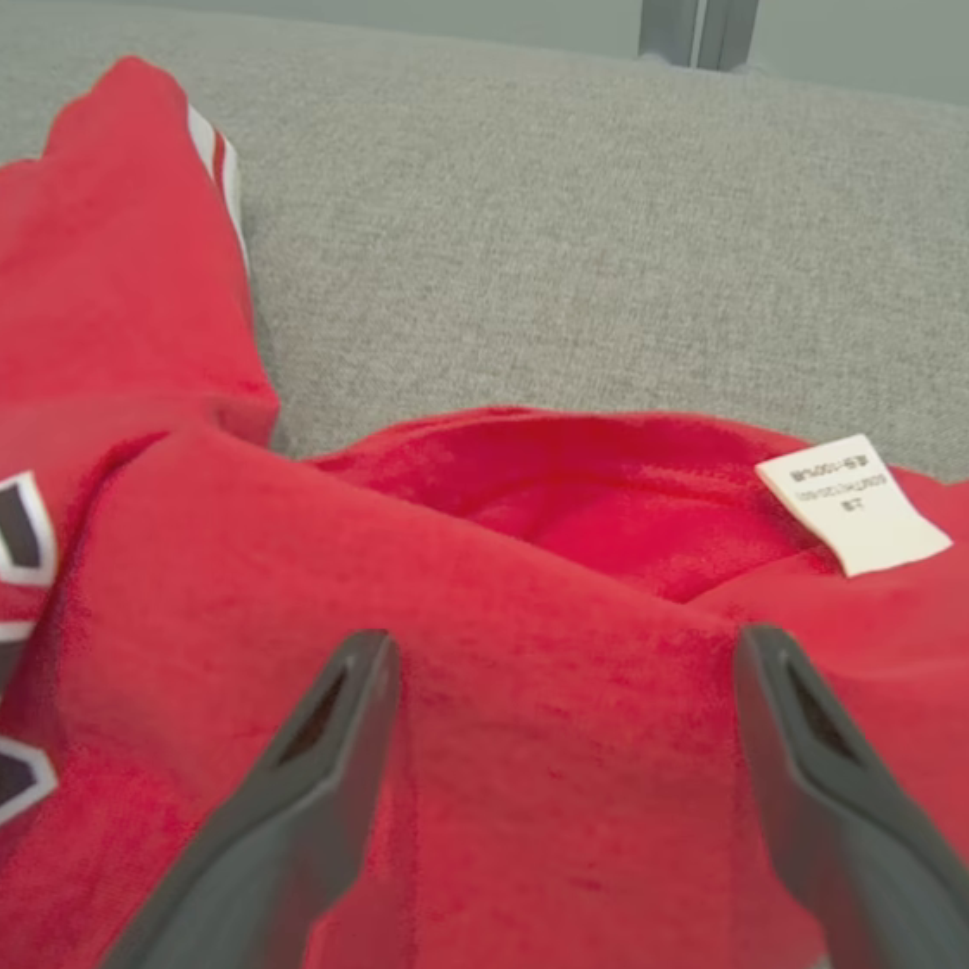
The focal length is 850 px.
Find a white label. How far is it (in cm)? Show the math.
Position in the image: (829, 481)
Edges: (807, 450), (901, 564)
Apparent size = √((901 − 807)² + (564 − 450)²) = 148 px
Actual size ≈ 2.9 cm
Distance from the camera = focal length × actual size / apparent size = 850 × 2.9 / 148 = 16.7 cm
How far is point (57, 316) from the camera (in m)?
0.175
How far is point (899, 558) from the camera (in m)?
0.156
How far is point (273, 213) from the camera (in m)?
0.234
